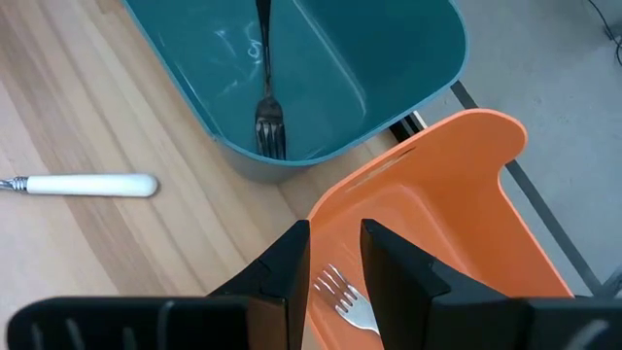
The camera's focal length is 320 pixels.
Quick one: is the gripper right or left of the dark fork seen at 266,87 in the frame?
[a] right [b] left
[a]
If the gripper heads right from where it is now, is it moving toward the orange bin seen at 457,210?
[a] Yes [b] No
[a]
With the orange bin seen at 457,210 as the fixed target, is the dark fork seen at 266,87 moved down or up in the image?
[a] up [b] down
[b]
